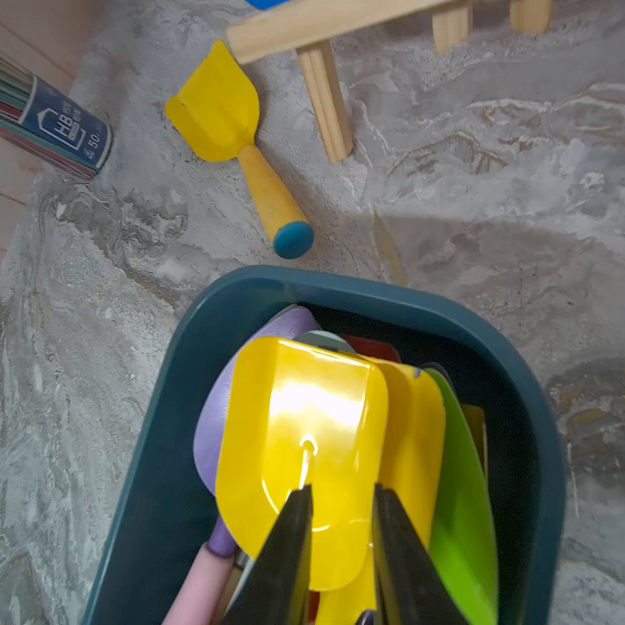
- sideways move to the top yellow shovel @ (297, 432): Left: 1.9 centimeters.
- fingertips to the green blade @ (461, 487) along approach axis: 1.6 centimeters.
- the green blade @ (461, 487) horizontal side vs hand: Right.
